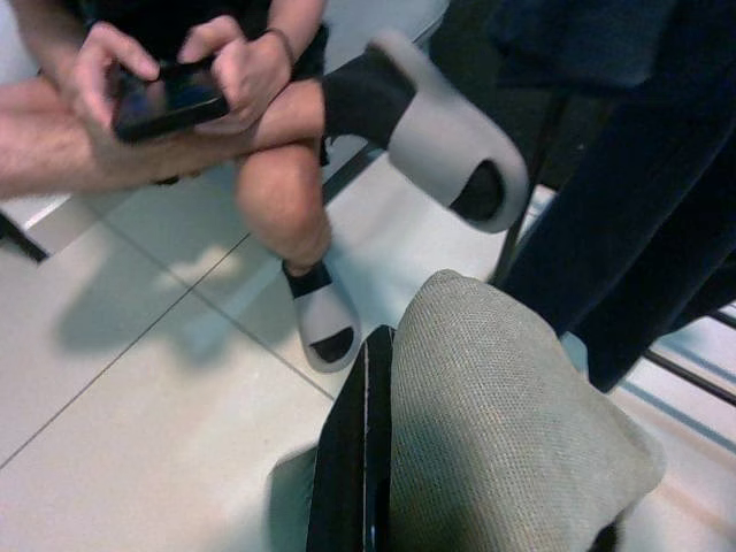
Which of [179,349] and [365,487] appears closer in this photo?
[365,487]

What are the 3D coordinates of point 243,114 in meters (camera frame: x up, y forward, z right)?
(0.139, 0.402, -0.110)

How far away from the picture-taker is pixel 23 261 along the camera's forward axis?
3.099 ft

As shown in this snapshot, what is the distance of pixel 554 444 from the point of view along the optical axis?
69mm

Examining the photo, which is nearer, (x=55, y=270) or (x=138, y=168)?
(x=138, y=168)

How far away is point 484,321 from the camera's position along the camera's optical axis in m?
0.09

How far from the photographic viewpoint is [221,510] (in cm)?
69.2

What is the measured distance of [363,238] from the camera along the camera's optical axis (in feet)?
3.06

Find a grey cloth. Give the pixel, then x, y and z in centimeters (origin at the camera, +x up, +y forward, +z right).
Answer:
(495, 450), at (-2.5, 6.7, 1.8)

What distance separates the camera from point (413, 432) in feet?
0.25

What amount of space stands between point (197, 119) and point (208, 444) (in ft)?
1.87

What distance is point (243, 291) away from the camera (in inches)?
34.84

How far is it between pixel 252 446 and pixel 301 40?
586 mm

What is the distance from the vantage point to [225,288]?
0.89 m

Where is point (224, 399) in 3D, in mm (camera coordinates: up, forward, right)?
(-208, 778, -243)

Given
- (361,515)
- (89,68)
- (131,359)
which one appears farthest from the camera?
(131,359)

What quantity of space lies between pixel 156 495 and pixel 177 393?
15.6cm
